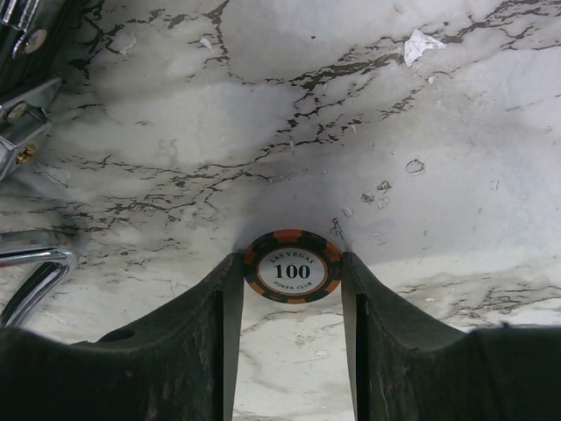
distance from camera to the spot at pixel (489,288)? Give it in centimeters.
The spot at pixel (489,288) sits about 15.3 cm away.
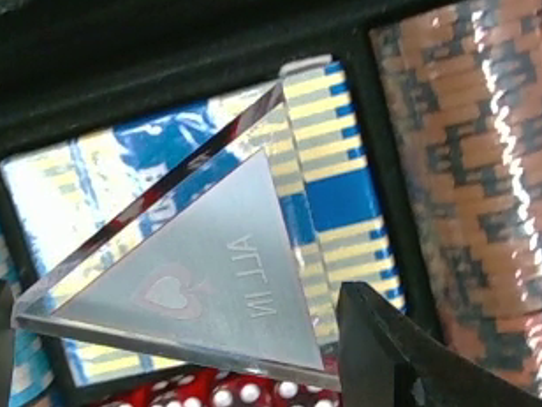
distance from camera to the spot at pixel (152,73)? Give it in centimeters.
The spot at pixel (152,73) sits about 17.1 cm away.
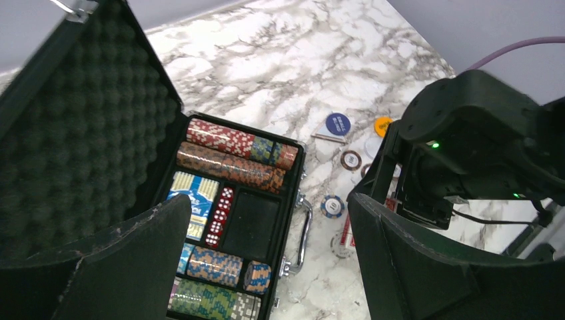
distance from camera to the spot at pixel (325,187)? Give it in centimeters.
The spot at pixel (325,187) sits about 49.8 cm away.
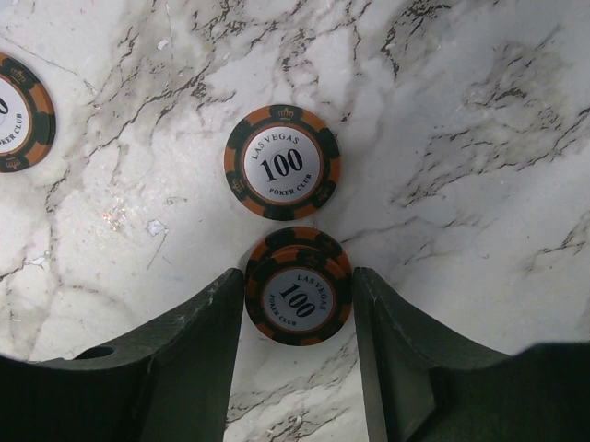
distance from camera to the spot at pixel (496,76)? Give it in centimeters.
The spot at pixel (496,76) sits about 12.8 cm away.
